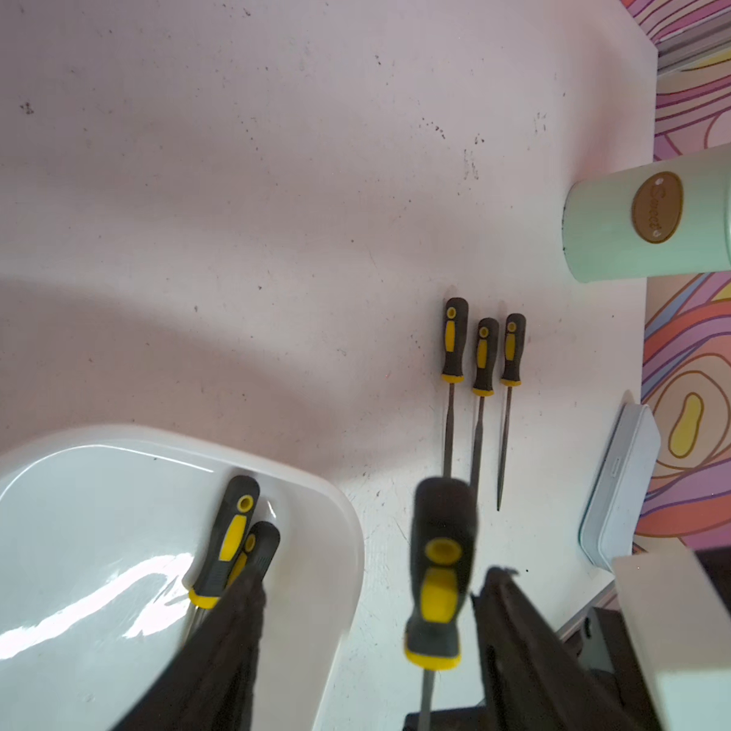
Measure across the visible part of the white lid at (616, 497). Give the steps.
Physical size ≈ 20.5 cm
Edge pixels: (597, 567), (642, 405)
Size in pixels = √((642 - 597)² + (567 - 405)²) = 168 px
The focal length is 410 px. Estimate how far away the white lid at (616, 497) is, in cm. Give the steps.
Depth = focal length × physical size / size in pixels = 410 × 20.5 / 168 = 50.0 cm
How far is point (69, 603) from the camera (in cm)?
17.8
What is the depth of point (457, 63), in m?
0.320
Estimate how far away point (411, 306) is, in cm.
30.1
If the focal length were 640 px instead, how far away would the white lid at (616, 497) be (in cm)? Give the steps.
Depth = focal length × physical size / size in pixels = 640 × 20.5 / 168 = 78.1 cm
